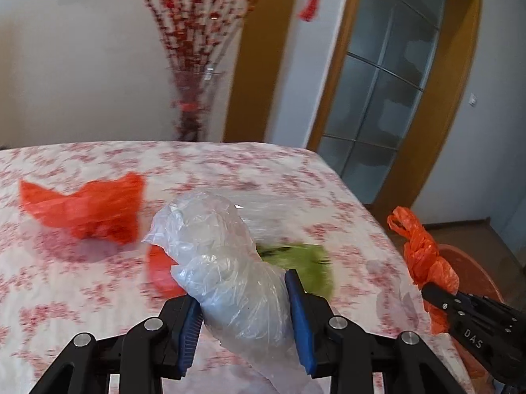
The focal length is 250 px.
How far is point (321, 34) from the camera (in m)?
0.695
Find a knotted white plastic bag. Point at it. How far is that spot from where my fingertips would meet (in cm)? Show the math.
Where the fingertips would meet: at (246, 279), depth ≈ 13.1 cm
Knotted white plastic bag: at (200, 230), depth ≈ 10.8 cm
Forward = object depth - fingertip depth = 10.8 - 13.1 = -2.3 cm
Right of the fingertips ≈ -2.1 cm
Down from the fingertips ≈ -2.8 cm
Total distance = √(forward² + right² + down²) = √((-2.3)² + (-2.1)² + (-2.8)²) = 4.2 cm
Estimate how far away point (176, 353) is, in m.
0.067
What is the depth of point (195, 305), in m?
0.095
